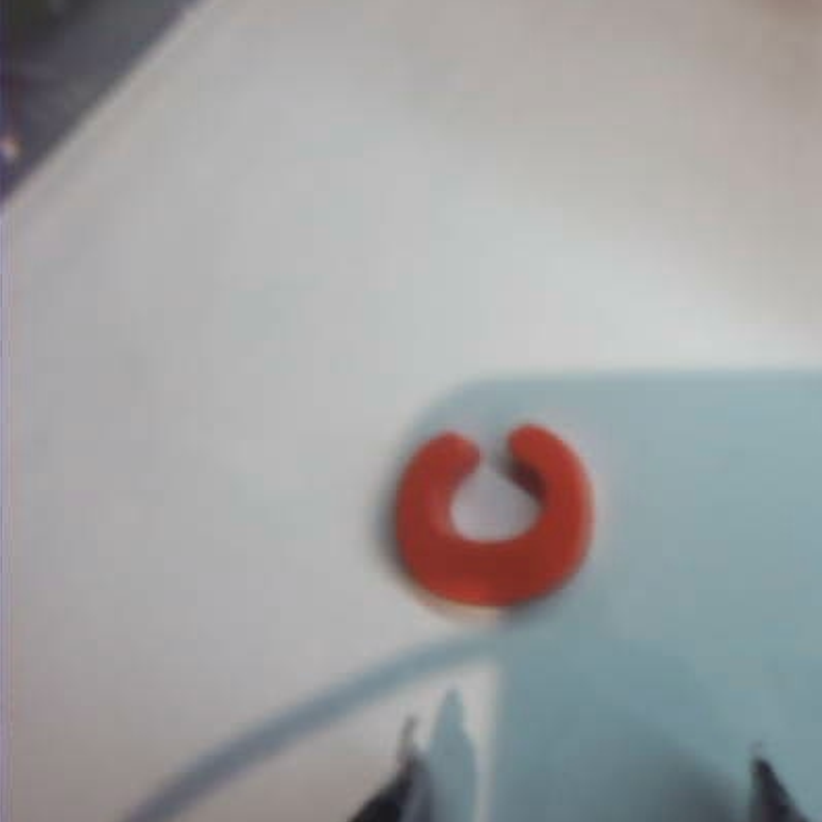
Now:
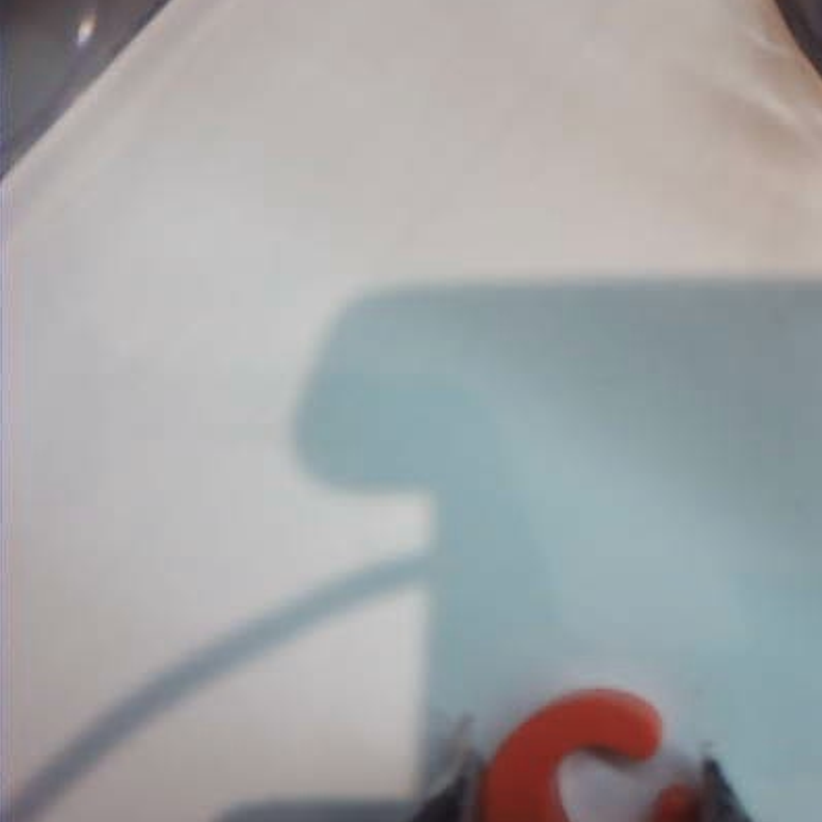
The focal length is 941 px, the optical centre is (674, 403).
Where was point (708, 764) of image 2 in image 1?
on the gripper
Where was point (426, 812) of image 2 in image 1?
on the gripper
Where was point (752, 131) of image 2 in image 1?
out of view
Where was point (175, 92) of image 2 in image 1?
[272, 5]
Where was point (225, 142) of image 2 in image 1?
[315, 42]
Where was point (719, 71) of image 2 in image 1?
out of view
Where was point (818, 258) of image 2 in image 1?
out of view
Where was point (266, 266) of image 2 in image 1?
[353, 141]
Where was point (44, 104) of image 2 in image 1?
[163, 20]
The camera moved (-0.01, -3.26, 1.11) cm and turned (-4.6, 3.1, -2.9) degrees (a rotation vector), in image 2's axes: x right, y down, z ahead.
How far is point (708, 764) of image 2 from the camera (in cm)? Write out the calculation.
Match in image 1: it moves with the camera, so can't triangulate
Depth by eye: about 9.8 cm
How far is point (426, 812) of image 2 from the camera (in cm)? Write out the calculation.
Match in image 1: it moves with the camera, so can't triangulate
Depth by eye: about 8.5 cm
